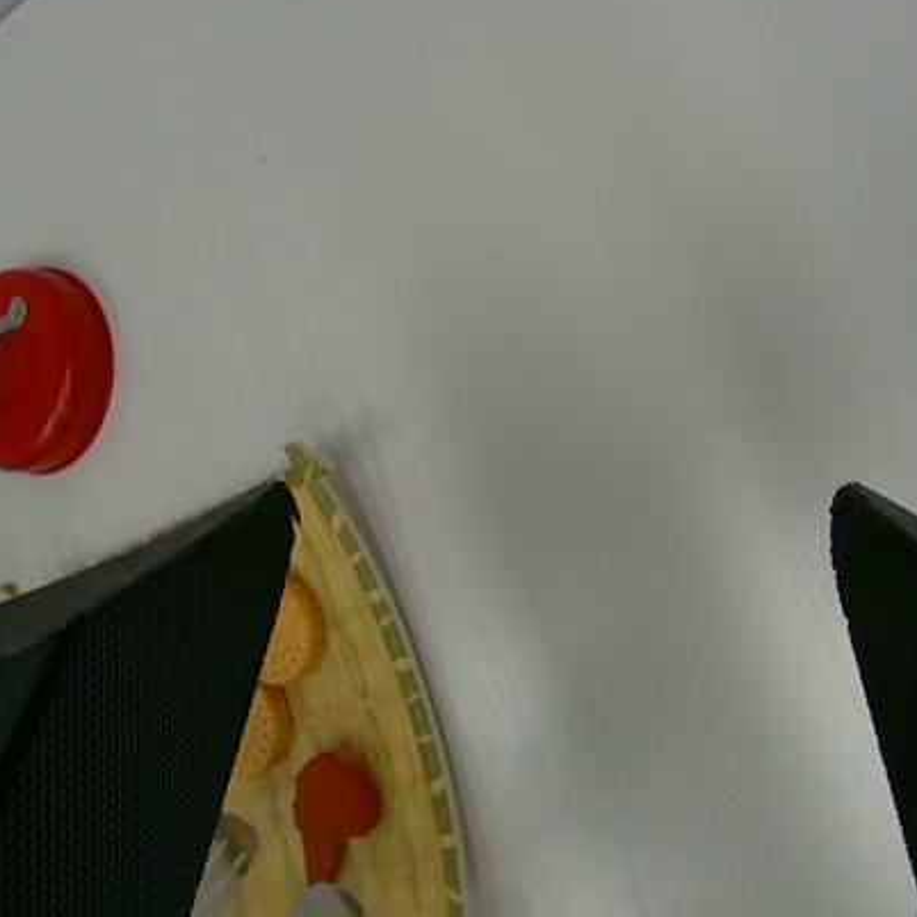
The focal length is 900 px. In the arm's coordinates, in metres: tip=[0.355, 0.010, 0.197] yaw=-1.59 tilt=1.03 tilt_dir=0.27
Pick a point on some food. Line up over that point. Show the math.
Food: at (299, 637)
Where the gripper would land: (780, 479)
Gap right in the picture ≈ -0.199 m
Gap up in the picture ≈ -0.070 m
Picture right, in the arm's axes = (cos(yaw), sin(yaw)) = (cos(-1.59), sin(-1.59)) = (-0.019, -1.000)
Picture up, in the arm's axes = (-sin(yaw), cos(yaw)) = (1.000, -0.019)
Move = gap right × picture right + gap up × picture up = -0.199 × (-0.019, -1.000) + (-0.070) × (1.000, -0.019) = (-0.066, 0.200) m
Target = tip + move = (0.355, 0.010) + (-0.066, 0.200) = (0.289, 0.210) m
Distance to move = √((-0.066)² + 0.200²) = 0.211 m
Lined up before the move (within 0.02 m)? 0.211 ≥ 0.02, so no
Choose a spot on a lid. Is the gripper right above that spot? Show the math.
Lid: at (26, 352)
Where the gripper would land: (780, 479)
Gap right in the picture ≈ -0.368 m
Gap up in the picture ≈ 0.056 m
Picture right, in the arm's axes = (cos(yaw), sin(yaw)) = (cos(-1.59), sin(-1.59)) = (-0.019, -1.000)
Picture up, in the arm's axes = (-sin(yaw), cos(yaw)) = (1.000, -0.019)
Move = gap right × picture right + gap up × picture up = -0.368 × (-0.019, -1.000) + 0.056 × (1.000, -0.019) = (0.063, 0.367) m
Target = tip + move = (0.355, 0.010) + (0.063, 0.367) = (0.418, 0.377) m
Distance to move = √(0.063² + 0.367²) = 0.372 m
Lined up (within 0.02 m)? 0.372 ≥ 0.02, so no
